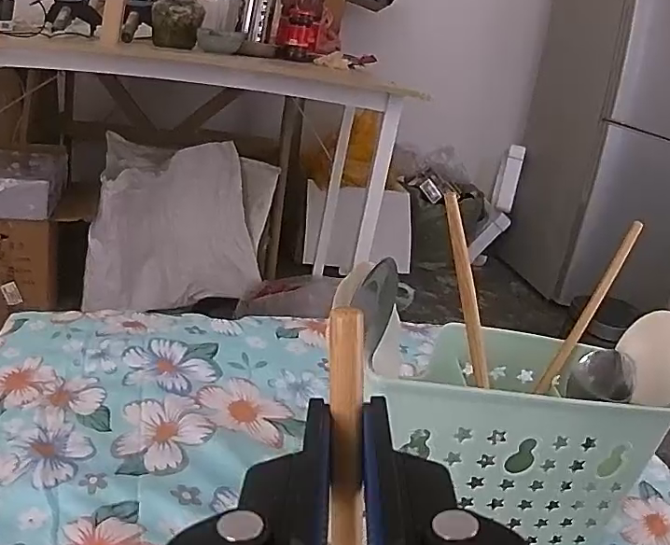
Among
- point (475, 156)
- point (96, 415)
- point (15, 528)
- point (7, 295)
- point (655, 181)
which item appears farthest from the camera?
point (475, 156)

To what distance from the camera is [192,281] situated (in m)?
1.578

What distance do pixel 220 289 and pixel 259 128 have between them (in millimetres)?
739

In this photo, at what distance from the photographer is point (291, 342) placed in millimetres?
491

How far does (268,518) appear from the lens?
0.268 feet

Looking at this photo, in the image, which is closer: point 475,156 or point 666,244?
point 666,244

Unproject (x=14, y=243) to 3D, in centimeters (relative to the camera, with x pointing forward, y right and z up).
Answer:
(119.2, -74.9, 6.9)

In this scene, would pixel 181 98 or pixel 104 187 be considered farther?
pixel 181 98

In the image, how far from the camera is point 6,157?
1282 mm

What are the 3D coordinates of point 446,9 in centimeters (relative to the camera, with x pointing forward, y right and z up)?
(214.6, 45.1, 107.6)

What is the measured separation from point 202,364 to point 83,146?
5.708 feet

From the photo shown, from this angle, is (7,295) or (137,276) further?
(137,276)

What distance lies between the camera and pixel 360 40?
7.027 feet

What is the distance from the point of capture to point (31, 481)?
0.967ft

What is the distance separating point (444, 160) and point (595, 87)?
0.671m

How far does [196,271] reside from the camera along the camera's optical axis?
157.6cm

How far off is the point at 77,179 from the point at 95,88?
1.408 feet

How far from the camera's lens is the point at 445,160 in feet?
7.321

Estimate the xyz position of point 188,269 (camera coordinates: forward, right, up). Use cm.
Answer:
(156.3, -40.9, 1.0)

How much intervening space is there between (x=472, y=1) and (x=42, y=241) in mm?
1877

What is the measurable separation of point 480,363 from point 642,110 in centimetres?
194.6

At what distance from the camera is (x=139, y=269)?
1.488 meters

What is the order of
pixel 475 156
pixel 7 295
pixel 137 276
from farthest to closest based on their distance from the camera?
pixel 475 156 > pixel 137 276 > pixel 7 295
